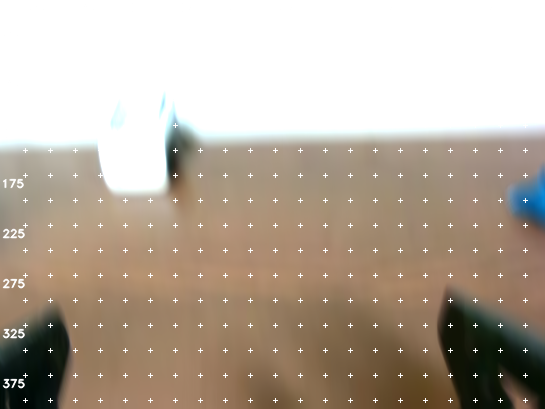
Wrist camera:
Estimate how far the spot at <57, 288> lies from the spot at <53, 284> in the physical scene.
7 mm.
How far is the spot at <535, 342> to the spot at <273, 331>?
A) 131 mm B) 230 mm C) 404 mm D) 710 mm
B
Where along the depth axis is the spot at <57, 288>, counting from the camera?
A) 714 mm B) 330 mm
B
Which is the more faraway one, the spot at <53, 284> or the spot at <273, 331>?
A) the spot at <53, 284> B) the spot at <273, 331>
A
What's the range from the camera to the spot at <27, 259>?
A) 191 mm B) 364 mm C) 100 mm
B
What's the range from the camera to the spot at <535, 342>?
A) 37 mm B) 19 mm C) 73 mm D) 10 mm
C
